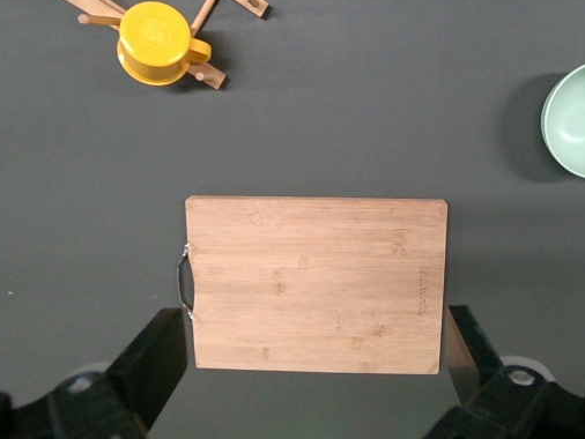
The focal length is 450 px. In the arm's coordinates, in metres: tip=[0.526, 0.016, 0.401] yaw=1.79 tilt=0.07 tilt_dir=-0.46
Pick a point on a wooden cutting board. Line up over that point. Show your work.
Wooden cutting board: at (310, 283)
Where the gripper would land: (351, 170)
Offset right in the image ~ -0.055 m
Offset up in the image ~ -0.147 m
Image right, in the arm's axes = (cos(yaw), sin(yaw)) = (cos(1.79), sin(1.79)) = (-0.217, 0.976)
Image up, in the arm's axes = (-sin(yaw), cos(yaw)) = (-0.976, -0.217)
Move = offset right * image right + offset up * image up = -0.055 * (-0.217, 0.976) + (-0.147) * (-0.976, -0.217) = (0.155, -0.022) m
Goal = tip + move = (0.526, 0.016) + (0.155, -0.022) = (0.681, -0.006) m
Distance to move = sqrt(0.155**2 + (-0.022)**2) = 0.157 m
Lined up to begin with (within 0.02 m)? 0.157 >= 0.02, so no
